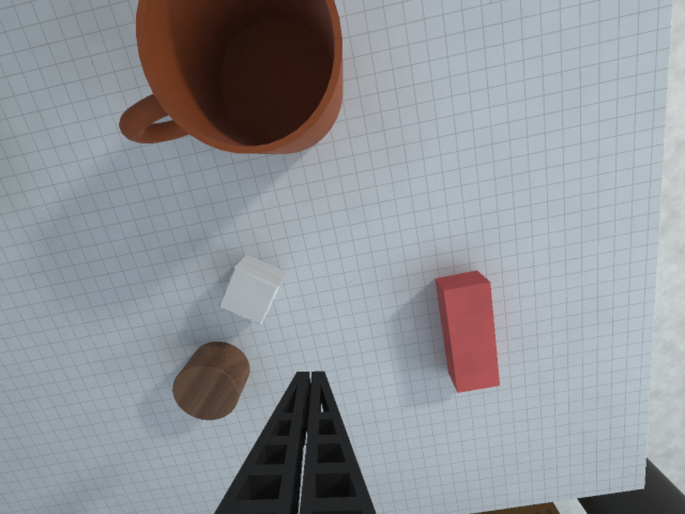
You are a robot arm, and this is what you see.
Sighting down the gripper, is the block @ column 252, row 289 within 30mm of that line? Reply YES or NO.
NO.
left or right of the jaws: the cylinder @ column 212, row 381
Left.
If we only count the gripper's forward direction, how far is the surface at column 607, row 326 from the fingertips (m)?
0.109m.
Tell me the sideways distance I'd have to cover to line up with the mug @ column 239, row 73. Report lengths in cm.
Left: 4.7cm.
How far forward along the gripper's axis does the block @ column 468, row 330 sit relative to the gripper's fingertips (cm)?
8.9cm.
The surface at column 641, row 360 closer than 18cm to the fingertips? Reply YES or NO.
NO.
